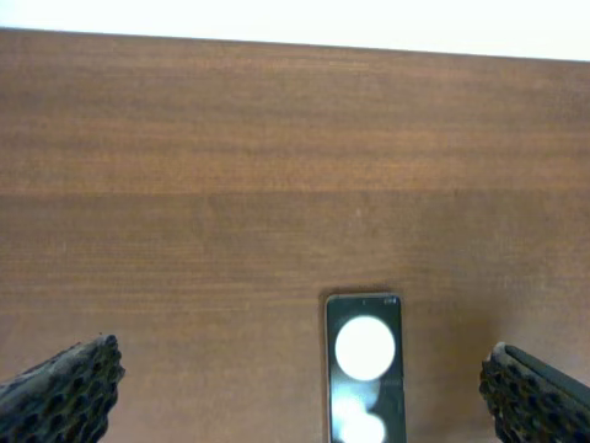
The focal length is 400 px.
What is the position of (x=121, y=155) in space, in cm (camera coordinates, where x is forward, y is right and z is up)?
(35.9, -15.4, 5.8)

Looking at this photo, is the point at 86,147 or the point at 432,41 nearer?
the point at 86,147

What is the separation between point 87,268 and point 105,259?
0.052ft

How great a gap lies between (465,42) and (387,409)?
36.5 cm

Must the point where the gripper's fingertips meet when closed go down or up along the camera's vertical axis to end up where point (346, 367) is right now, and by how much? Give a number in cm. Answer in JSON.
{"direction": "down", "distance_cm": 9.7}

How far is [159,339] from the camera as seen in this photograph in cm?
34.5

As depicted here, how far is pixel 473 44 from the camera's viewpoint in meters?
0.402

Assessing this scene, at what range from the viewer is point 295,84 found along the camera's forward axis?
0.389 metres

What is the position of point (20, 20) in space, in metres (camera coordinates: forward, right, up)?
(0.345, -0.232, 0.170)

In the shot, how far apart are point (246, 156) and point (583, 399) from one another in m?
0.334

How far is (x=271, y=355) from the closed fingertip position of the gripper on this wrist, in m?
0.275

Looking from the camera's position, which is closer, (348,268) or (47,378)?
(47,378)

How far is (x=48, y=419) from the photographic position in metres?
0.072

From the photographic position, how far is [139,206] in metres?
0.356

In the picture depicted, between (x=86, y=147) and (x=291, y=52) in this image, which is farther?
(x=291, y=52)

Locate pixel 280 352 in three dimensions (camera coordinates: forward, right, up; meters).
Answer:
(0.357, -0.012, -0.117)

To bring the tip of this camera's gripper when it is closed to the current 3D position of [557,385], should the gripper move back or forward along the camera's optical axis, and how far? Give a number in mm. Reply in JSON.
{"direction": "back", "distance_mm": 23}

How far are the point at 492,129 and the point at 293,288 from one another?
0.268 meters

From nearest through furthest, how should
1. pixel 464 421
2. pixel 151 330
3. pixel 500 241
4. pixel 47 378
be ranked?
1. pixel 47 378
2. pixel 151 330
3. pixel 464 421
4. pixel 500 241

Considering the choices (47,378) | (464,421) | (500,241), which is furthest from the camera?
(500,241)

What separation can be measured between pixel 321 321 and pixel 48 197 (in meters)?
0.260

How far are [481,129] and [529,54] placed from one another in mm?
106

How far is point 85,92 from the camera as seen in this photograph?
0.361 m

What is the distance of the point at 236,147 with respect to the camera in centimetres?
37.4

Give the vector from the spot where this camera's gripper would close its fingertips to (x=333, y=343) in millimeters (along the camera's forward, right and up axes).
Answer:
(263, 32, -76)

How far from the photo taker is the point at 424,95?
40.7cm

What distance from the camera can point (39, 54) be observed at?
14.14 inches
